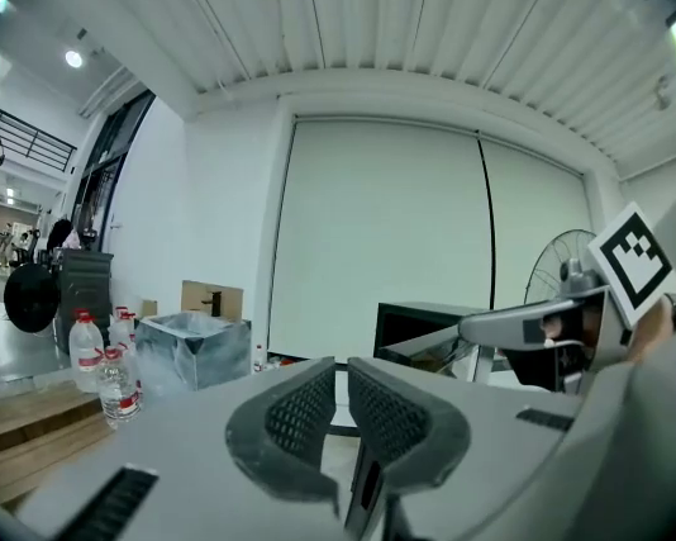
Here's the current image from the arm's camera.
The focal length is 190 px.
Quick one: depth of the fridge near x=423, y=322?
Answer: 0.58 m
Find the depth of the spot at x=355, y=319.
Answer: 1.38 m
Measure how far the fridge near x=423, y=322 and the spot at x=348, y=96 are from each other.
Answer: 1.83 m
